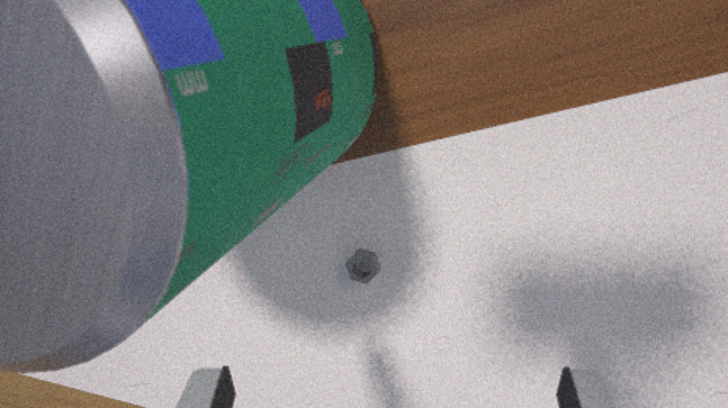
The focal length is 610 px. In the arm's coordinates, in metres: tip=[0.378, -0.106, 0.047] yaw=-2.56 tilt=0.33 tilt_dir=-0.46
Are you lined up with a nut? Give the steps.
Nut: at (357, 272)
Spot straight below the gripper: (443, 232)
Offset right in the image ~ -0.028 m
Offset up in the image ~ -0.015 m
Image right, in the arm's axes = (cos(yaw), sin(yaw)) = (cos(-2.56), sin(-2.56)) = (-0.836, -0.549)
Image up, in the arm's axes = (-sin(yaw), cos(yaw)) = (0.549, -0.836)
Move = offset right * image right + offset up * image up = -0.028 * (-0.836, -0.549) + (-0.015) * (0.549, -0.836) = (0.015, 0.028) m
New position = tip + move = (0.378, -0.106) + (0.015, 0.028) = (0.393, -0.078) m
Length of the move = sqrt(0.015**2 + 0.028**2) = 0.032 m
Lined up (within 0.02 m)? 0.032 >= 0.02, so no
